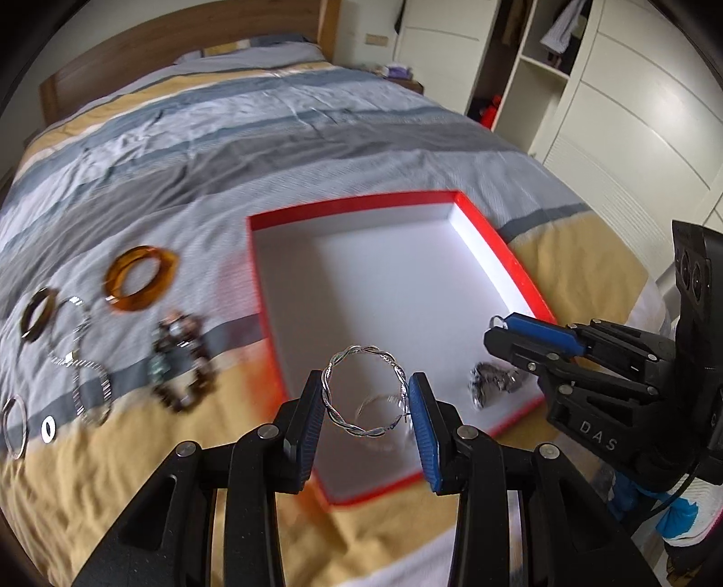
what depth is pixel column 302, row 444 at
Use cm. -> 7.3 cm.
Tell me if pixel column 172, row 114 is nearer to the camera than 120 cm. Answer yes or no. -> Yes.
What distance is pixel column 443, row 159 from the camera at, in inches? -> 14.7 in.
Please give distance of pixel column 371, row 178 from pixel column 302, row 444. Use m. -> 0.301 m.
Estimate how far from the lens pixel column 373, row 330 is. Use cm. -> 20.1 cm.
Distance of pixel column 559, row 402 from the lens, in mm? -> 92 mm.
